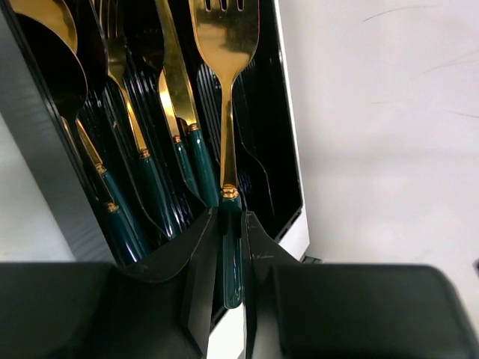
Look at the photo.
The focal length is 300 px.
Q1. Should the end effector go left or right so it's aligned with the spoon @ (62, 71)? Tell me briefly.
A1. The answer is left.

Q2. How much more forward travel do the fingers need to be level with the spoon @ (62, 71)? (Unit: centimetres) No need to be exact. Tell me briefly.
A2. Looks like 4 centimetres.

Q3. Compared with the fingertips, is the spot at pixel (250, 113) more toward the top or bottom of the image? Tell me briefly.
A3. The spot at pixel (250, 113) is nearer the top of the image than the fingertips.

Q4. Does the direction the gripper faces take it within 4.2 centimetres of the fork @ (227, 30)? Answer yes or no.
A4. No.

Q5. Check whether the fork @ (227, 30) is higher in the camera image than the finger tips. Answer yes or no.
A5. Yes.

